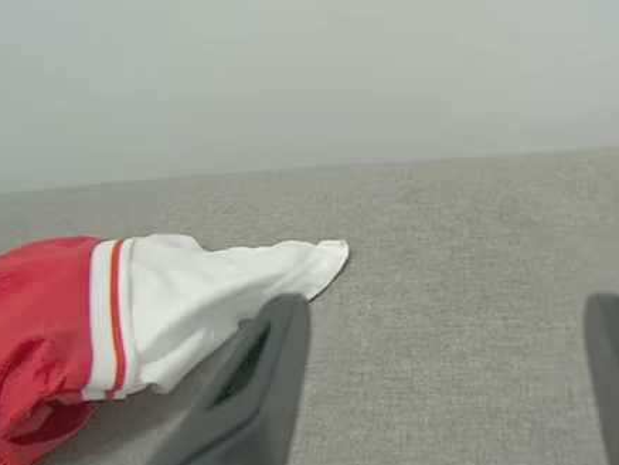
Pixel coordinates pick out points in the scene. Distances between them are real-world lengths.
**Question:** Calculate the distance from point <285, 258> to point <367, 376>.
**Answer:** 8.6 centimetres.

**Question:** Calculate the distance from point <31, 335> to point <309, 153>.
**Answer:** 41.5 centimetres.

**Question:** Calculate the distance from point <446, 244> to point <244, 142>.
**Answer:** 34.8 centimetres.

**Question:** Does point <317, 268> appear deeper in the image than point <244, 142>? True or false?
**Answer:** False.

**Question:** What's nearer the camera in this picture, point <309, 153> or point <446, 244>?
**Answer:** Point <446, 244>.

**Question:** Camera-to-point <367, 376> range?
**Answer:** 29.6 centimetres.

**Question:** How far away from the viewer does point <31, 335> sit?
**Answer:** 28.2 centimetres.

